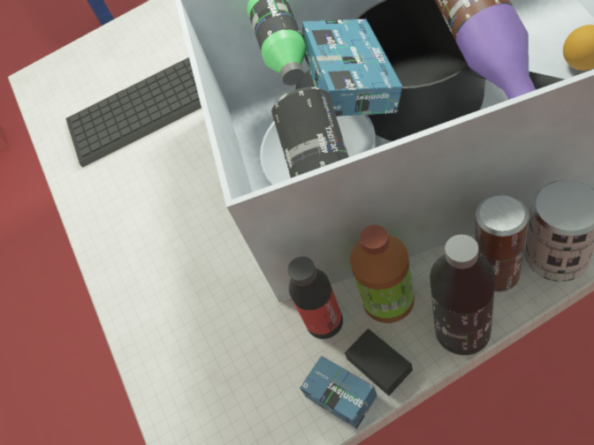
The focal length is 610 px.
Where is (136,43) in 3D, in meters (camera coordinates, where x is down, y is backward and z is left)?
(-0.352, -1.200, 0.316)

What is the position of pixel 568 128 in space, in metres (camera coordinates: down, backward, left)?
(-0.103, -0.673, -0.297)

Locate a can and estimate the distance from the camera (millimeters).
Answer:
(563, 230), 650 millimeters

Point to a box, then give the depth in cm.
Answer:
(338, 391), 68.5 cm

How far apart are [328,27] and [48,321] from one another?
3.906 ft

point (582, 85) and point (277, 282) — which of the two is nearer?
point (582, 85)

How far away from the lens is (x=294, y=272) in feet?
2.176

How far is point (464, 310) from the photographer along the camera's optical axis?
615 mm

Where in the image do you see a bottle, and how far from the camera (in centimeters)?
(383, 275), 66.7 centimeters

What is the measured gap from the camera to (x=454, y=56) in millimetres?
973

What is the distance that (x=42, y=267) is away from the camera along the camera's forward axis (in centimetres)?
174.1

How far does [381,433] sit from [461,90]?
2.510 feet

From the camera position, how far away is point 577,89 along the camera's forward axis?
62.7cm

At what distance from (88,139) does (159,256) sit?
29.1 centimetres

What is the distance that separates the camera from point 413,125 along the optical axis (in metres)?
0.865

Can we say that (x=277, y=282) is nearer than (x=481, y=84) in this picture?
Yes

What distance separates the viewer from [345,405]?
2.213 feet

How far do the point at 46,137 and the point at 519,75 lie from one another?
0.811 m

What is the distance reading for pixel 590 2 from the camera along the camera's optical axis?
95.3cm
